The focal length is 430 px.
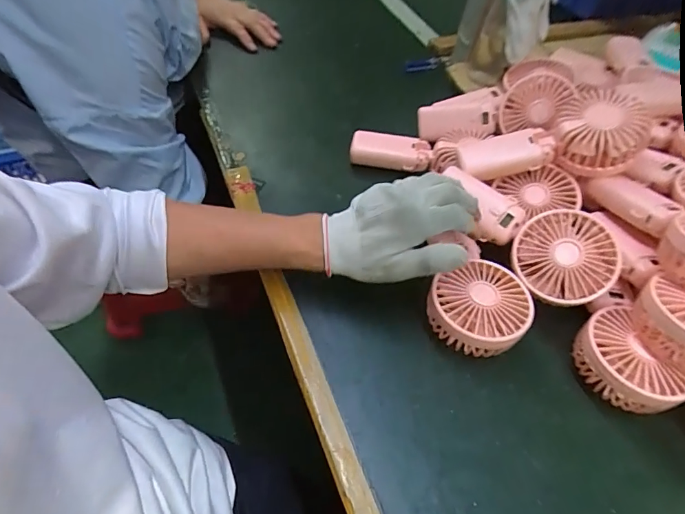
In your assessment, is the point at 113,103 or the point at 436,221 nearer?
the point at 436,221

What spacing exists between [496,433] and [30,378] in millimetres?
343

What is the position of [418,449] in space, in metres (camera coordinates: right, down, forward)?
(0.060, 0.154, 0.337)

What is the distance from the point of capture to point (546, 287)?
38.4cm

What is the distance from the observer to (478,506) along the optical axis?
12.39 inches

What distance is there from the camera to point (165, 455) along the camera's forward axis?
1.280 ft

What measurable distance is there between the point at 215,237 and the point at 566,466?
1.133 ft

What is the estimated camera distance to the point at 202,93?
0.61 metres

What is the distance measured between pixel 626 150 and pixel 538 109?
12.3 cm

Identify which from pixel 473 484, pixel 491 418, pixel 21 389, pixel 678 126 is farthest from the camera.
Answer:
pixel 678 126

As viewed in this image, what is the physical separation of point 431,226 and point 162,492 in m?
0.33

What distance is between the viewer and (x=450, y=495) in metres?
0.32

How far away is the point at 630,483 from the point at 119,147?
64.2 centimetres

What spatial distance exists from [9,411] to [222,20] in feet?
2.34

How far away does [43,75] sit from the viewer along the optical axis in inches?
18.57

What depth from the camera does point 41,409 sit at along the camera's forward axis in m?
0.27

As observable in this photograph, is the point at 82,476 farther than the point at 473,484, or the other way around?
the point at 473,484

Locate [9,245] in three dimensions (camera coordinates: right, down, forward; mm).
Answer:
(-214, -7, 274)

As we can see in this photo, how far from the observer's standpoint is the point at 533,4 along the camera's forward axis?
506 mm

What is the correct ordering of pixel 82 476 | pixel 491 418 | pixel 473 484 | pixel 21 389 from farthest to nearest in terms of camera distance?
pixel 491 418 > pixel 473 484 > pixel 82 476 > pixel 21 389

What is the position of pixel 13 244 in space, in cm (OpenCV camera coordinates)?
(-21.3, -0.8, 27.6)

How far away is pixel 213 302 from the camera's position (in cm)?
103.1

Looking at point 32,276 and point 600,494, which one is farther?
point 600,494
